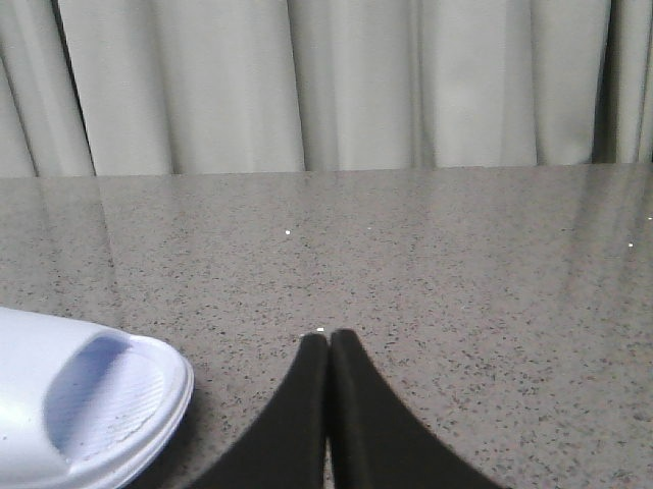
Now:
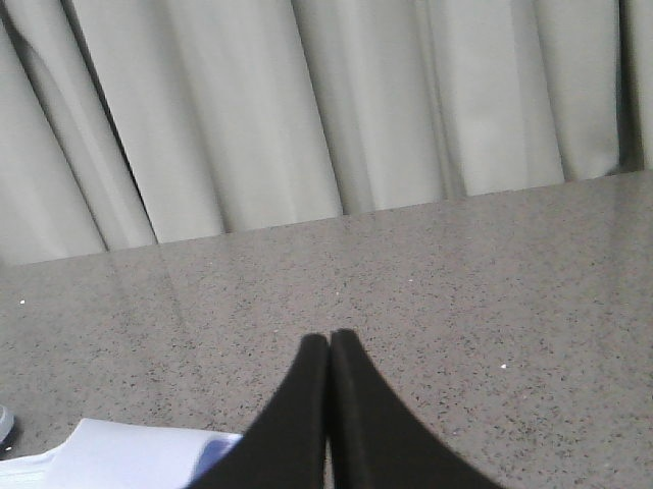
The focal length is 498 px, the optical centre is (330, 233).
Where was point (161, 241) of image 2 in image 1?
[99, 174]
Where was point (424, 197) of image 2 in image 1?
[392, 162]
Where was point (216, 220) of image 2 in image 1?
[165, 160]
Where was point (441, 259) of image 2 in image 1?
[404, 214]
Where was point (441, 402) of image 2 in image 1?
[389, 335]
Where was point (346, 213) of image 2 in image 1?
[308, 168]
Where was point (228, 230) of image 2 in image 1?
[176, 171]
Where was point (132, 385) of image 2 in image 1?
[29, 294]
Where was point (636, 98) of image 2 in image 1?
[616, 89]
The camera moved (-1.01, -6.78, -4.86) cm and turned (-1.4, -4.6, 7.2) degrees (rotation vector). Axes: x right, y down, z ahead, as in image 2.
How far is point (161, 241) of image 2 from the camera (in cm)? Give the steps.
Same point in image 1: (99, 174)
Lens distortion: small
With the camera's turn undone = (99, 174) rotated by (1.4, 4.6, -7.2) degrees = (139, 190)
Parallax in y = 190 - 241 = -51 px
Pixels from centre = 190 - 233 = -43 px
Depth = (focal length · move down - pixels from centre · move ahead) / parallax = (498 · (-6.78) - (-43) · (-4.86)) / (-51) = (-3376.44 - 208.98) / (-51) = -3585.42 / (-51) = 70.3 cm
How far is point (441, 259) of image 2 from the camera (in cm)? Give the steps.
Same point in image 1: (404, 214)
Lens distortion: small
With the camera's turn undone = (404, 214) rotated by (1.4, 4.6, -7.2) degrees = (442, 190)
Parallax in y = 190 - 259 = -69 px
Pixels from centre = 190 - 233 = -43 px
Depth = (focal length · move down - pixels from centre · move ahead) / parallax = (498 · (-6.78) - (-43) · (-4.86)) / (-69) = (-3376.44 - 208.98) / (-69) = -3585.42 / (-69) = 52.0 cm
